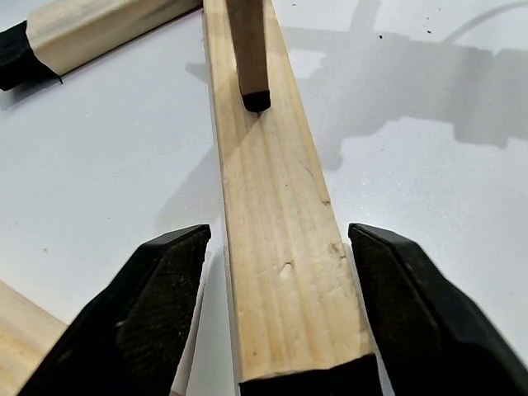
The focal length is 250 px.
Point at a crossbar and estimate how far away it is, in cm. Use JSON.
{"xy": [247, 49], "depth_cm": 9.6}
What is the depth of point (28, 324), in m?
0.098
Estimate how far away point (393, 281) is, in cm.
7.3
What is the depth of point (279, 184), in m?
0.099
